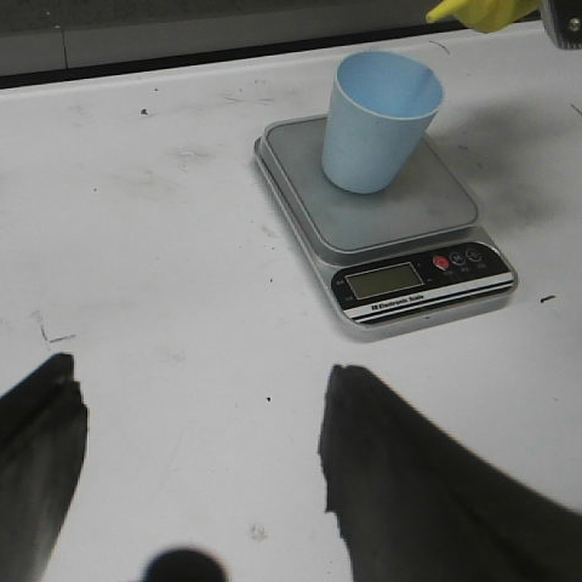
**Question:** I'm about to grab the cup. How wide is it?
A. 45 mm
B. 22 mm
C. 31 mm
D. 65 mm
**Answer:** D

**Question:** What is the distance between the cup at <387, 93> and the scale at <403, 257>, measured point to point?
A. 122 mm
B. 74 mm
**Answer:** A

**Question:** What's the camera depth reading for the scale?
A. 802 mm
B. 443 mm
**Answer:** B

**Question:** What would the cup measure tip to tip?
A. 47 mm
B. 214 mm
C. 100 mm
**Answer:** C

